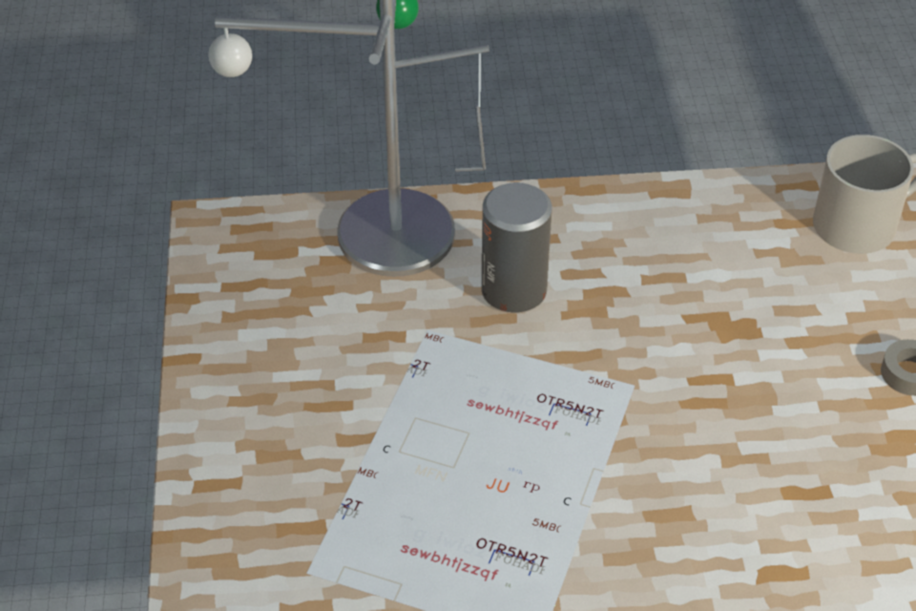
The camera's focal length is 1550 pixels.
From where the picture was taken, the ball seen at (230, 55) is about 1.42 m away.
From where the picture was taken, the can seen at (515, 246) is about 1.46 m away.
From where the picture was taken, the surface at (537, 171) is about 2.81 m away.
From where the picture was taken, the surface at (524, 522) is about 1.37 m away.
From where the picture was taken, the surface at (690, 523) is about 1.37 m away.
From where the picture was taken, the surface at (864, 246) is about 1.59 m away.
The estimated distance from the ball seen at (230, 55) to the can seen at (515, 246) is 0.32 m.
